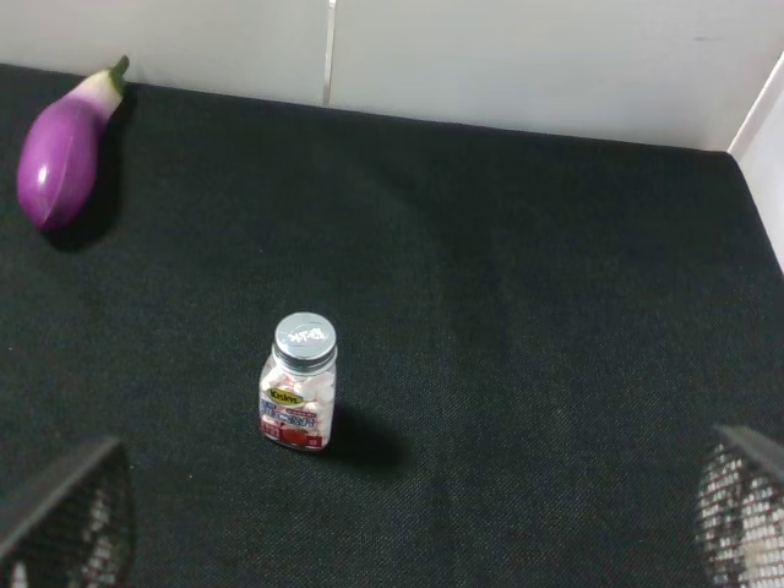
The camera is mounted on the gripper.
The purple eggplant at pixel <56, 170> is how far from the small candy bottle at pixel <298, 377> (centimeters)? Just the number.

24.5

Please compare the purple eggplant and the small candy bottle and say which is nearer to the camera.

small candy bottle

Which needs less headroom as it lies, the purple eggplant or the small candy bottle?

purple eggplant

